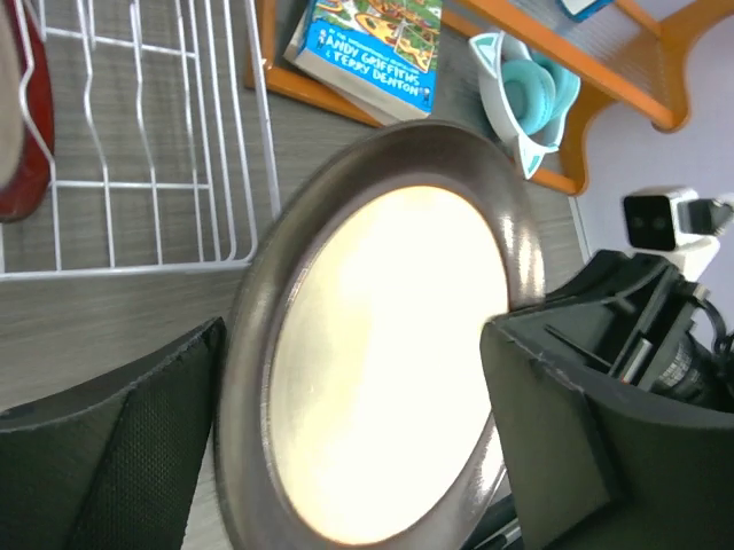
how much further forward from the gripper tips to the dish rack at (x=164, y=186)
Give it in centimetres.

19.8

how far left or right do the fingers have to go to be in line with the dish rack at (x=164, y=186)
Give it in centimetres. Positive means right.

-15.3

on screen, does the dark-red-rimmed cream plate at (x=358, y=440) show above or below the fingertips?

below

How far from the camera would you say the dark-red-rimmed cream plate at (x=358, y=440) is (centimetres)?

20.0

